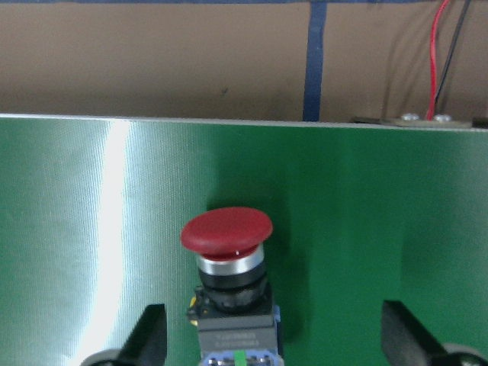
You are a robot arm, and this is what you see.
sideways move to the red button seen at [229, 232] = Left: 0.018 m
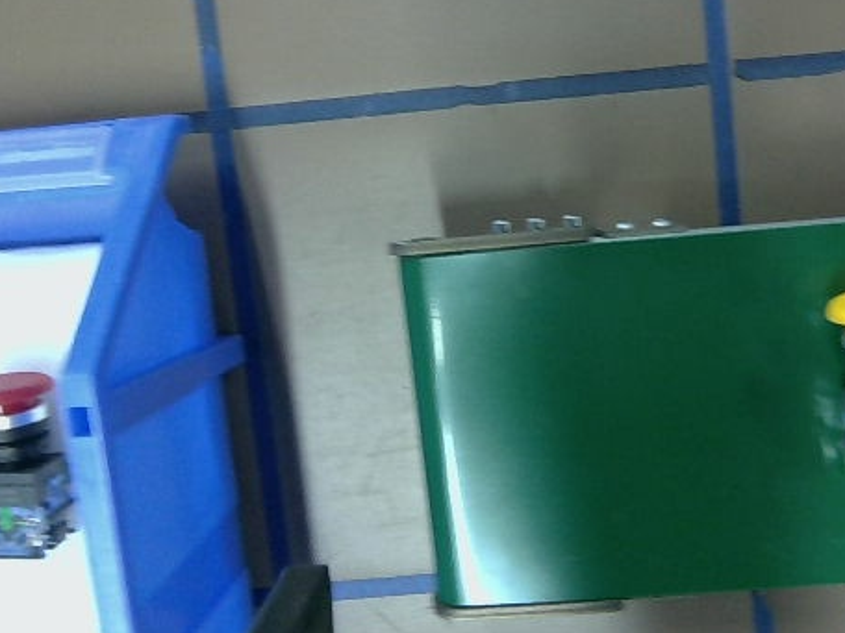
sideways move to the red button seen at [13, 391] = Left: 0.236 m
